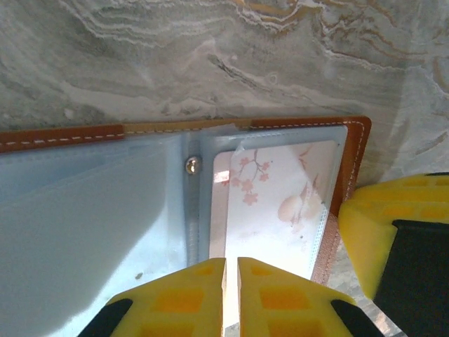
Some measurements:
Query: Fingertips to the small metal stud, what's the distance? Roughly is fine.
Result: 4 cm
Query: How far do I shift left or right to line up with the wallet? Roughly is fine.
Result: left by 4 cm
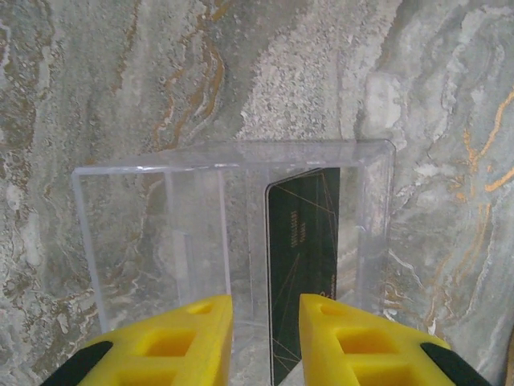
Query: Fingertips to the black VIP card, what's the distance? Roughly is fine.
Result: 5 cm
